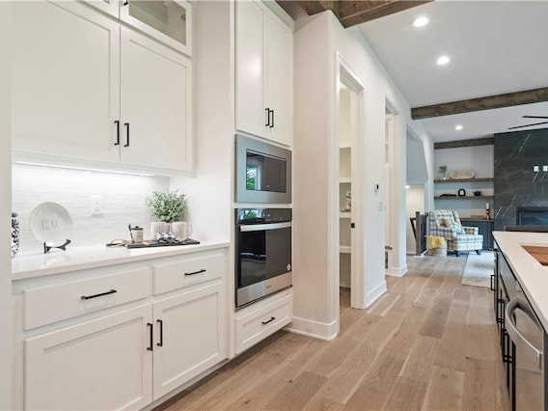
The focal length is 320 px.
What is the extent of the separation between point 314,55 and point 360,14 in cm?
60

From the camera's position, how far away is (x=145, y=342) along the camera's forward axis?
5.25 feet

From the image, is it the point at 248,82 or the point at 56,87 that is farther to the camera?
the point at 248,82

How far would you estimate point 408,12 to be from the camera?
3.02 metres

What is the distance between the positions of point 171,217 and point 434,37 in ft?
11.0

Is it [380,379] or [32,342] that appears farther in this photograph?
[380,379]

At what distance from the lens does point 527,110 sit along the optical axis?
6.03 m

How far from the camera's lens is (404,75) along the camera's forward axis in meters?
4.41

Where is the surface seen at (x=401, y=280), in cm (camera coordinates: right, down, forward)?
(191, 112, 465)

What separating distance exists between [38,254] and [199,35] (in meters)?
1.68

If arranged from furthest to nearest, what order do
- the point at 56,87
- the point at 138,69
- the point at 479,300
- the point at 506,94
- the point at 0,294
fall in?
1. the point at 506,94
2. the point at 479,300
3. the point at 138,69
4. the point at 56,87
5. the point at 0,294

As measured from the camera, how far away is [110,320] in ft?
4.79

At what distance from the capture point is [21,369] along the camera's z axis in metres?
1.20

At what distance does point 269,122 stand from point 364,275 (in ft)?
6.40

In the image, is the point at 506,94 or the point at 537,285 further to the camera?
the point at 506,94

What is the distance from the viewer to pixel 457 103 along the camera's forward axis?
18.1 ft

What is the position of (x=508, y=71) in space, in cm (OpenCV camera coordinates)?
(326, -185, 427)

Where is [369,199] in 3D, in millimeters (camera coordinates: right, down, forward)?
(1051, -69, 3455)

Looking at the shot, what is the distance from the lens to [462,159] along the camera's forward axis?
351 inches

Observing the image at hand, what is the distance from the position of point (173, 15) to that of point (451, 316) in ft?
11.8

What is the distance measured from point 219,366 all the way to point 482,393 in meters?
1.62

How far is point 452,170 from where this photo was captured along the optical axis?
8991 millimetres

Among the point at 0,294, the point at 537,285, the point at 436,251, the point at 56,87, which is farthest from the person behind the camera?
the point at 436,251
